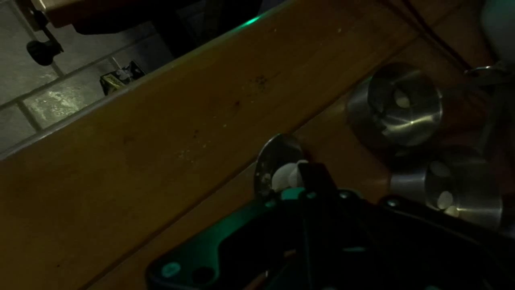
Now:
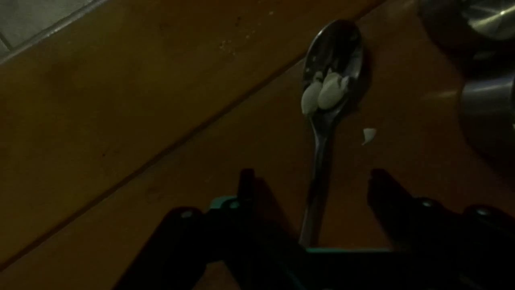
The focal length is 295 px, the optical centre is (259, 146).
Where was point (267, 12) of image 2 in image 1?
[221, 125]
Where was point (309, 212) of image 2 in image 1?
out of view
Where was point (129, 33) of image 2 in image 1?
[95, 147]
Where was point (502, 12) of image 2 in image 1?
[411, 121]
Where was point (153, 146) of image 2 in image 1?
[110, 254]
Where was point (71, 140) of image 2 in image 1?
[25, 254]
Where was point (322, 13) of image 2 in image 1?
[268, 124]
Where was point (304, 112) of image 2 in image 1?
hidden
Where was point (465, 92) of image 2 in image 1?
[392, 181]
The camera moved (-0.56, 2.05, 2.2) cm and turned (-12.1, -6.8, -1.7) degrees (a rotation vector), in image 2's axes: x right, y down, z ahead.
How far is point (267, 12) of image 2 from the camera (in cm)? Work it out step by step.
In image 1: (221, 125)
Lens distortion: small
Without the rotation = (221, 125) rotated by (12.1, 6.8, 1.7) degrees = (257, 60)
Disparity in y = 60 - 12 = 48 px
Pixels from centre = 60 - 146 = -86 px
Depth = (focal length * move down - pixels from centre * move ahead) / disparity = (295 * 2.05 - (-86) * 2.2) / 48 = (604.75 - (-189.2)) / 48 = 793.95 / 48 = 16.5 cm
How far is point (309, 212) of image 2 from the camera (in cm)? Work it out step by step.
In image 1: out of view, so can't triangulate
Depth by eye ≈ 17.6 cm
